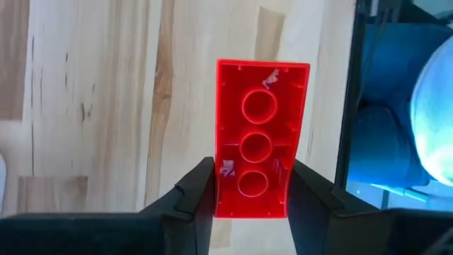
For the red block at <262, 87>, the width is 3 cm.
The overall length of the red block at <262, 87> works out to 6 cm.
